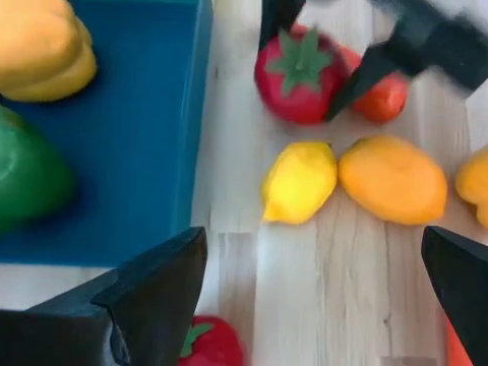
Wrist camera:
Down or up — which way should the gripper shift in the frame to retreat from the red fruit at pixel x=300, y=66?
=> down
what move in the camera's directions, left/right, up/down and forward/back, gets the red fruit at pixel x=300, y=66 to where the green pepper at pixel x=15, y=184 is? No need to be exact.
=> 17 centimetres to the left, 7 centimetres down, 2 centimetres back
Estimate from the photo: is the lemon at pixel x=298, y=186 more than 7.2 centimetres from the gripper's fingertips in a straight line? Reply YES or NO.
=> YES
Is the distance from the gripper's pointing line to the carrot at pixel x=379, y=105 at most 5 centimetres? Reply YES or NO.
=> NO
